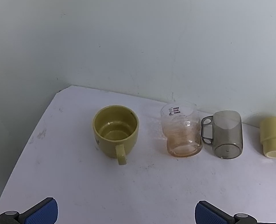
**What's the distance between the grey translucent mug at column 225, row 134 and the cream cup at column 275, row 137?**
0.129 meters.

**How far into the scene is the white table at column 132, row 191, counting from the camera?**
0.392 meters.

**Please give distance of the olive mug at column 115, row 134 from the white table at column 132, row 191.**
0.131 meters.

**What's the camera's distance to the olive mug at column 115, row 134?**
0.462 meters.

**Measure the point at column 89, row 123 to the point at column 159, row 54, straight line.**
0.224 meters.

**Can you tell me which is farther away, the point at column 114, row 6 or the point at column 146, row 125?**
The point at column 146, row 125.

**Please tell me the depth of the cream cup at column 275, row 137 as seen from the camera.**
0.423 meters.

